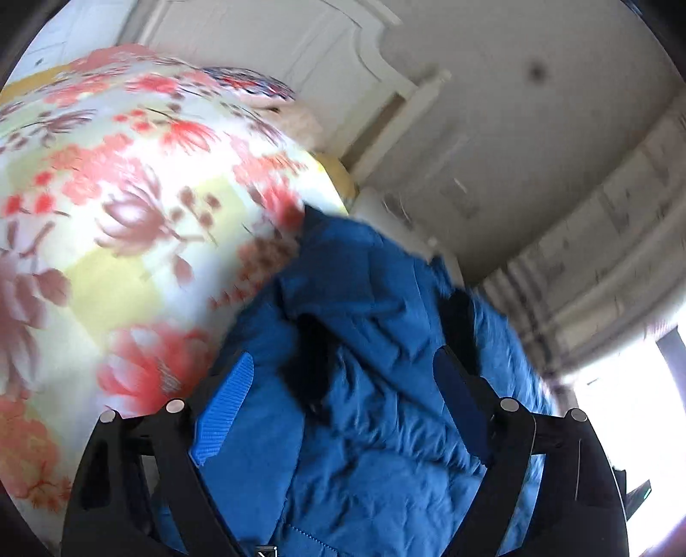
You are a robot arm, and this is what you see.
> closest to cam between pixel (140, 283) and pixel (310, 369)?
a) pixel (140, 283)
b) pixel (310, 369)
a
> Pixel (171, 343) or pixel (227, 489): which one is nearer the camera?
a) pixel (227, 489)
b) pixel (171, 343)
a
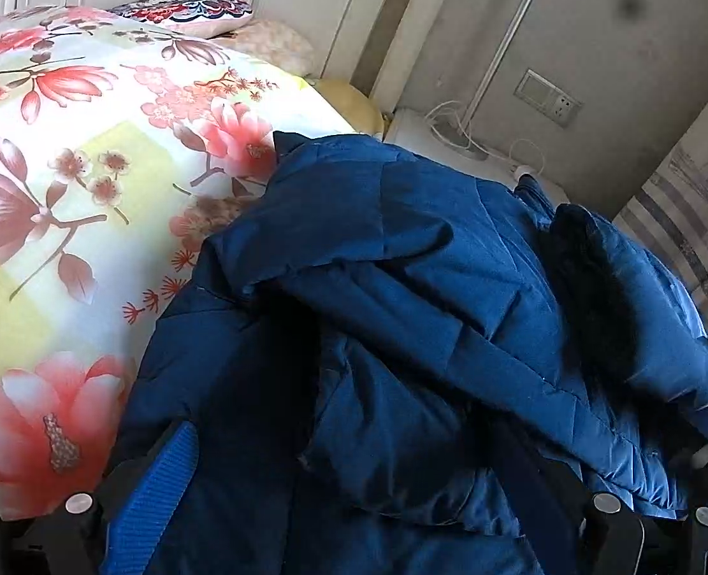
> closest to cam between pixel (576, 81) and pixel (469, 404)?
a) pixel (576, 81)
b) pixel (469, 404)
b
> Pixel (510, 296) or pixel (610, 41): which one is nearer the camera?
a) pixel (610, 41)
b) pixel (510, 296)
b
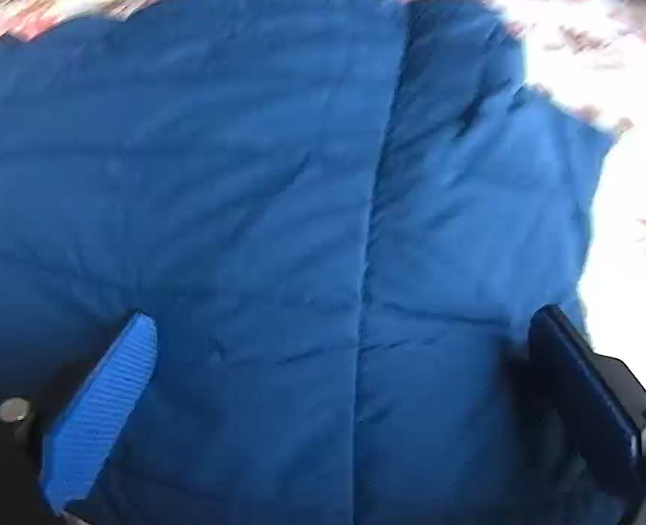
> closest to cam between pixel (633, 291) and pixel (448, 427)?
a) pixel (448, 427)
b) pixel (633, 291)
a
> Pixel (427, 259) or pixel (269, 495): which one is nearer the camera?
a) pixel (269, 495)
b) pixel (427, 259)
a
